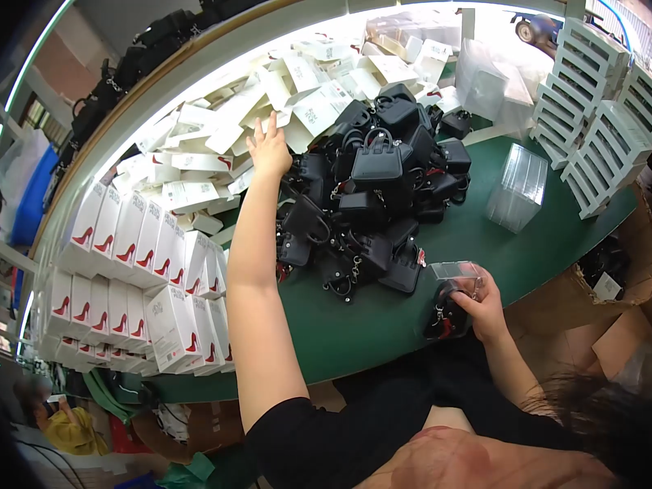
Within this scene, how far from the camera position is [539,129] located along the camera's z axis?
0.44 meters

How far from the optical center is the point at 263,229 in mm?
369

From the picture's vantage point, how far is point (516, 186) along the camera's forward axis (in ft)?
1.15

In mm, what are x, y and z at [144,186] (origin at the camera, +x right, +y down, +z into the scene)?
(-533, -166, 576)

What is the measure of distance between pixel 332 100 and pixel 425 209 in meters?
0.34

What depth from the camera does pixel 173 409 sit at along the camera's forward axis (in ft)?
2.39

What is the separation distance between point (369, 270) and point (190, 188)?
482 millimetres

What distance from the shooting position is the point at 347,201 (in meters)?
0.43

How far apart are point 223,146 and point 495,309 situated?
23.96 inches

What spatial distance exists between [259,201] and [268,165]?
0.245 feet

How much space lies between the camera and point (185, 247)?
1.545 ft

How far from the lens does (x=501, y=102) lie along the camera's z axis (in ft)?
1.45

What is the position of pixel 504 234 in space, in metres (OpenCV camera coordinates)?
(0.413, -0.023, 0.477)

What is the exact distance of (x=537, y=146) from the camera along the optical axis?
19.39 inches

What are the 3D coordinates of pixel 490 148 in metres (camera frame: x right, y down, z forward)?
(0.440, -0.264, 0.536)

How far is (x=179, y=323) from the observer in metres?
0.36

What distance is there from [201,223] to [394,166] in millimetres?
513
